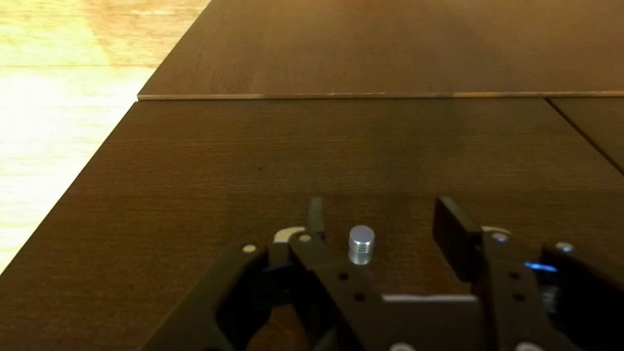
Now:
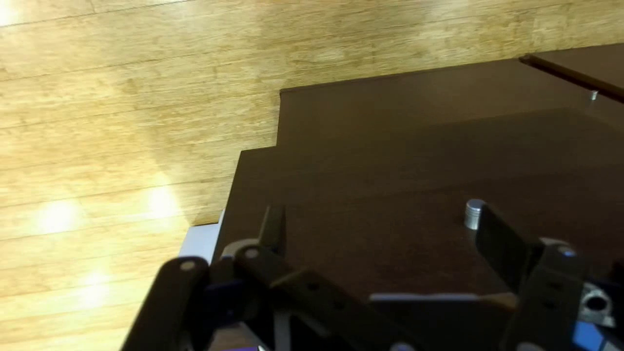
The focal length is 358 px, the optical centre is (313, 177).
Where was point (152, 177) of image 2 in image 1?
[89, 52]
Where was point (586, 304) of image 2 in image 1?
on the gripper
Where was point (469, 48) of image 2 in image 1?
out of view
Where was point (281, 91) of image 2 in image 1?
out of view
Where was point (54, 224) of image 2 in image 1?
out of view
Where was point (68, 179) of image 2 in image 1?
out of view
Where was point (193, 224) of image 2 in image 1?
hidden
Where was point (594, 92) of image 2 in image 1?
out of view
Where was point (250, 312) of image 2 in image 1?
on the gripper
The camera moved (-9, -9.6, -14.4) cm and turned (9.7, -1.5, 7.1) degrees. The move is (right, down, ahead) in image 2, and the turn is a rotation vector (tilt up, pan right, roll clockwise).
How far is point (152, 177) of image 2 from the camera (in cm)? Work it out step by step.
In image 1: (89, 52)
Lens distortion: small
Corrected for the turn = (89, 52) rotated by (-9.7, 1.5, -7.1) degrees = (100, 144)
Parallax in x = 100 - 152 = -52 px
Pixels from centre = 100 - 313 = -213 px
Depth = (focal length * move right - pixels from centre * move ahead) / parallax = (358 * (-9) - (-213) * (-14.4)) / (-52) = (-3222 - 3067.2) / (-52) = -6289.2 / (-52) = 120.9 cm
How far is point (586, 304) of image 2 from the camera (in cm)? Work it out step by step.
In image 1: it moves with the camera, so can't triangulate
Depth: about 11.4 cm
